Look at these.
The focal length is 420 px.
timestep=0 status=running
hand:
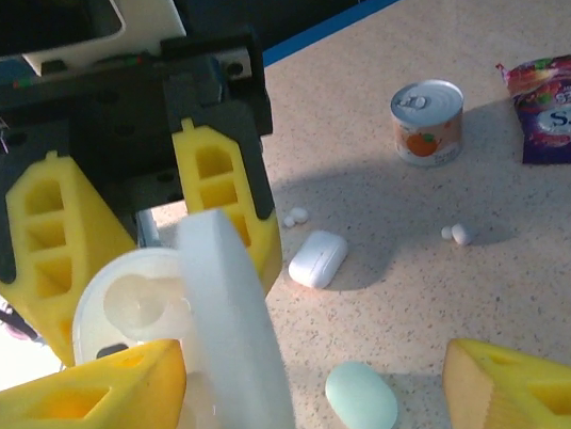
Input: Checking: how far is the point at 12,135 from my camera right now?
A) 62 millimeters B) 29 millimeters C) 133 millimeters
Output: C
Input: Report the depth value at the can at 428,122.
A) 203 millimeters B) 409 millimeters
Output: B
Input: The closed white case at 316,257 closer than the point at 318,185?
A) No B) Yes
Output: B
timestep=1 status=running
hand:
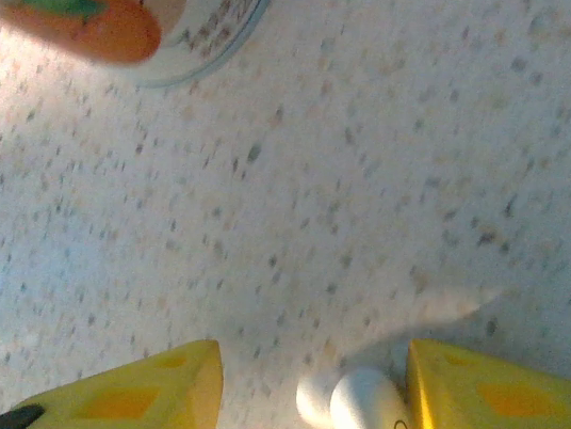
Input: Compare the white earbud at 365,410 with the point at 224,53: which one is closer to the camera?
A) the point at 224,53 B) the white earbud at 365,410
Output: B
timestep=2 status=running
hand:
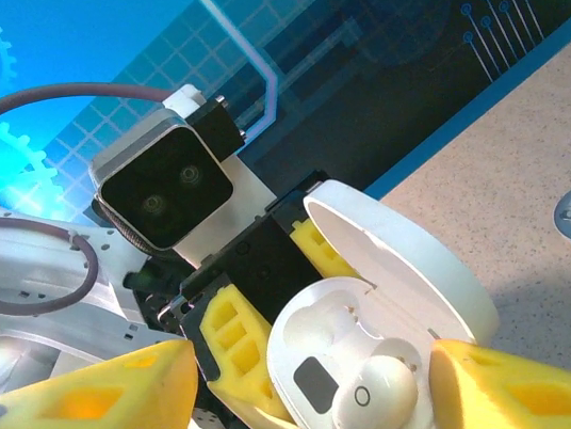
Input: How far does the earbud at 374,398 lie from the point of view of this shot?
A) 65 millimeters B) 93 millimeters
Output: B
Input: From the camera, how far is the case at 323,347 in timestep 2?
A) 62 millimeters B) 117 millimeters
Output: B
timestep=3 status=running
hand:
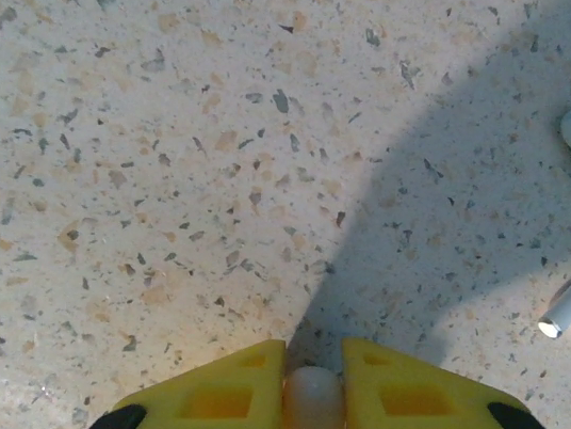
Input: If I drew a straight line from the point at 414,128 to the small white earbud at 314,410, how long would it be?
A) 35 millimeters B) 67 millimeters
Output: B
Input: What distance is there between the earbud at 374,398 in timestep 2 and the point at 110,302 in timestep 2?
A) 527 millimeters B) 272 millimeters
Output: B
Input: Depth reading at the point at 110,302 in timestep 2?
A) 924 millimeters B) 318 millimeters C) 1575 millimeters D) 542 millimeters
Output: B
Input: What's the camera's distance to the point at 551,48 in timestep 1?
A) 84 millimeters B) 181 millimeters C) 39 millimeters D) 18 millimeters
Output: A
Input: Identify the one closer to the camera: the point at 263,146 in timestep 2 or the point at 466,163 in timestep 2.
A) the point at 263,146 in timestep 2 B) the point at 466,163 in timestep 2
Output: B
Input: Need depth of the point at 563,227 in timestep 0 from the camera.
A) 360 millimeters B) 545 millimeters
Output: A
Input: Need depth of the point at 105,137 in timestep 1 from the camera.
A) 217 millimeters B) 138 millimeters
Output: B
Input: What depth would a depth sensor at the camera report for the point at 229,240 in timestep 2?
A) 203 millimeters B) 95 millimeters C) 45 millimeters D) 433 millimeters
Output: A
